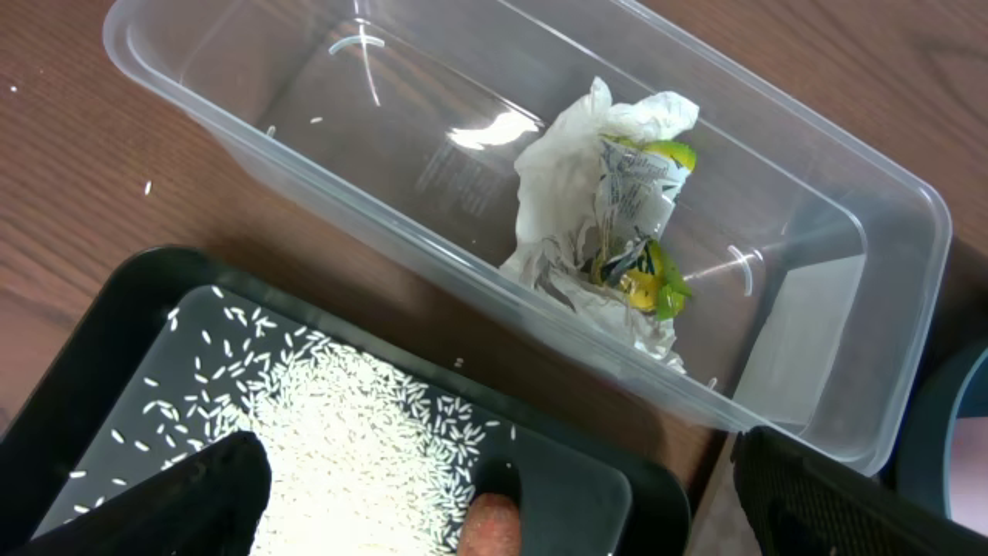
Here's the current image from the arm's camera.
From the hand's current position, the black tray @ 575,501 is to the right.
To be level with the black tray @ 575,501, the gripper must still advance 10.8 centimetres.
